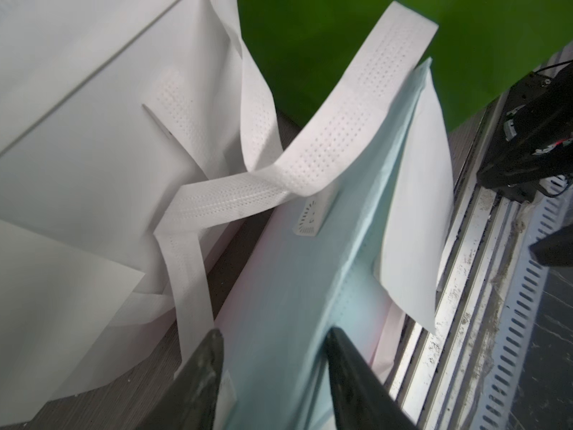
Which one is more distant from the lens: the point at <114, 100> or the point at <469, 101>?
the point at <469, 101>

Tell me the distance from the camera to the point at <106, 90>. No need to be exact.
0.09 m

From the camera's point of view, is the point at <192, 153> or the point at <356, 153> farther away?
the point at <192, 153>

what is distance of the point at <356, 117> to the camera
No need to be exact.
0.10 m

Please give distance of the point at <192, 153> from the point at <114, 100>. No need to be exact.
0.04 m

